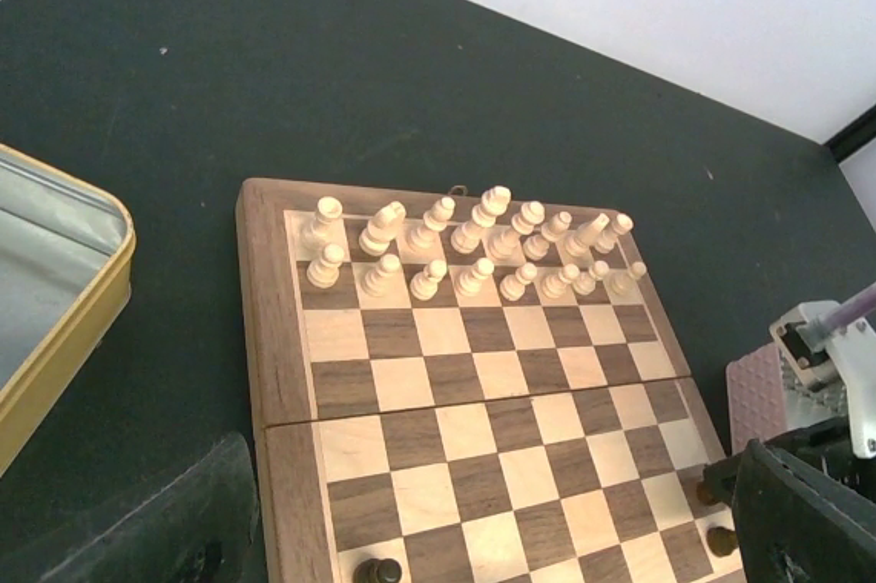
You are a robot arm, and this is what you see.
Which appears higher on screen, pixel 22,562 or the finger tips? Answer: In the 2D image, the finger tips appear higher than pixel 22,562.
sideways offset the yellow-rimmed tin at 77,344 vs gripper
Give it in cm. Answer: Best guess: 17.6 cm left.
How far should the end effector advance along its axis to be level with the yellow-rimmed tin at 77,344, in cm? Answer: The yellow-rimmed tin at 77,344 is 13.6 cm ahead.
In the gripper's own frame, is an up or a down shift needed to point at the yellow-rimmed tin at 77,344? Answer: The gripper should go down.
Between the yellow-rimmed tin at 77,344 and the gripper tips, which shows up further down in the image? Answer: The gripper tips are further down in the image.
